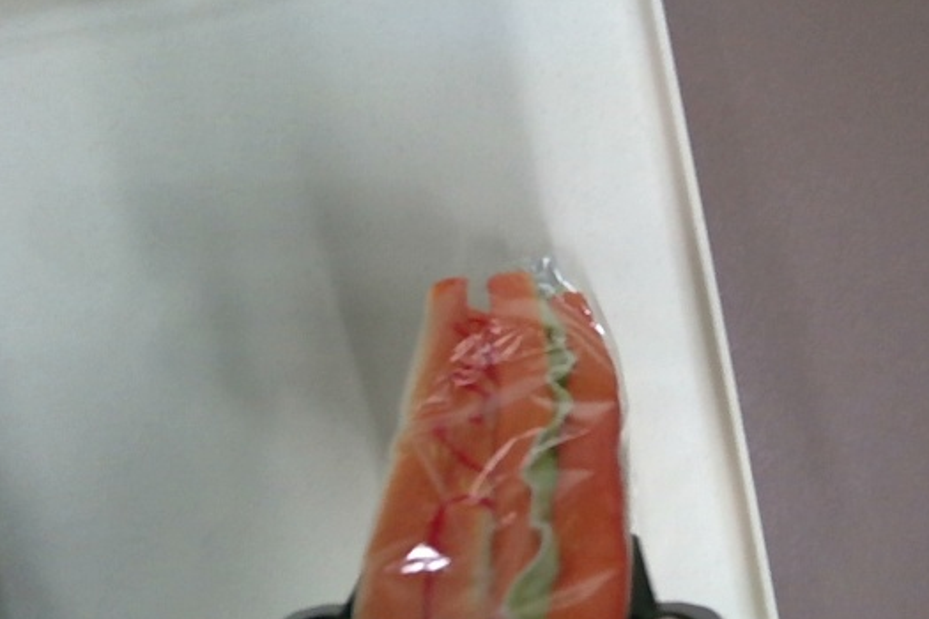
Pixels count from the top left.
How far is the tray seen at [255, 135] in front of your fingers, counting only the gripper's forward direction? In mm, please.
Approximately 77 mm.

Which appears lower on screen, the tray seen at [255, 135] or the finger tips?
In the frame, the finger tips appear lower than the tray seen at [255, 135].

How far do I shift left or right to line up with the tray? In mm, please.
Maybe 89 mm to the left.

